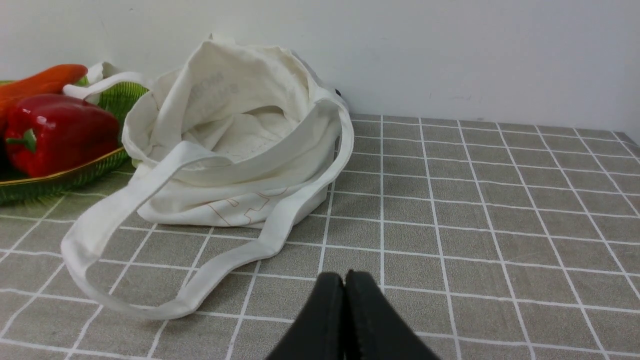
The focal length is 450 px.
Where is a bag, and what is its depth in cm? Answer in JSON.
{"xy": [235, 149], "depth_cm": 46.8}
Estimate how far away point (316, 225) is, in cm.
38.3
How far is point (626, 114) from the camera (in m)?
0.56
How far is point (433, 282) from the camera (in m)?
0.34
